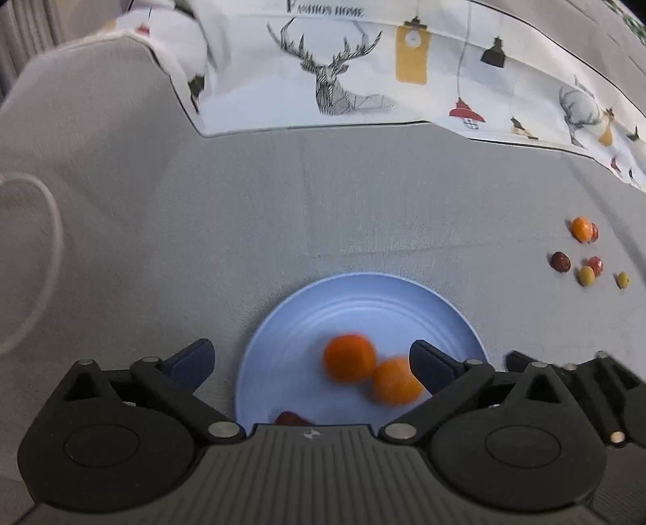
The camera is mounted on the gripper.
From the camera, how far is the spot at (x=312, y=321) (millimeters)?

226 mm

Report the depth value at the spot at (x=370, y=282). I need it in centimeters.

23.7 cm

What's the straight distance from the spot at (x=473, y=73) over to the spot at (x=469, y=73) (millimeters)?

9 mm

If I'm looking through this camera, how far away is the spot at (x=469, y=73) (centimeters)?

41.0 cm

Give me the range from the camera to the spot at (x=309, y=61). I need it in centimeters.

39.2 cm

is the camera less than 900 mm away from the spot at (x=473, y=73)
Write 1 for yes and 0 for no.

1

